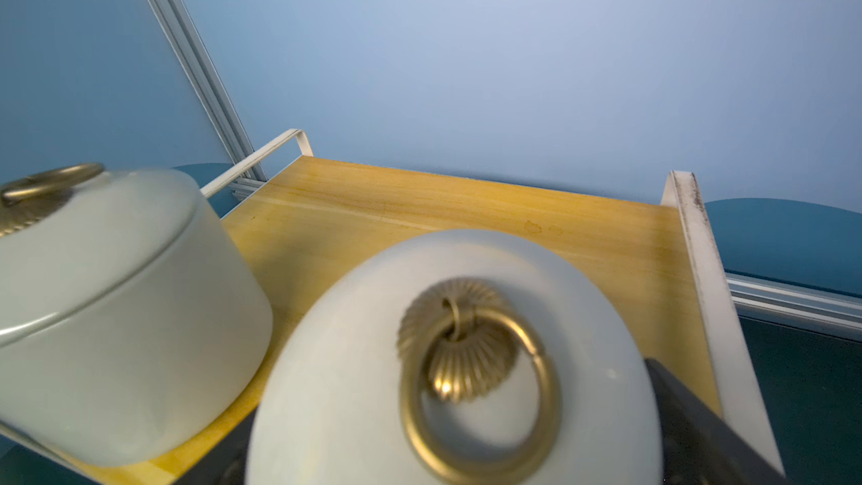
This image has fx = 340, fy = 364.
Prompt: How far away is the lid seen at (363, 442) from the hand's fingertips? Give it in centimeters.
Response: Approximately 4.4cm

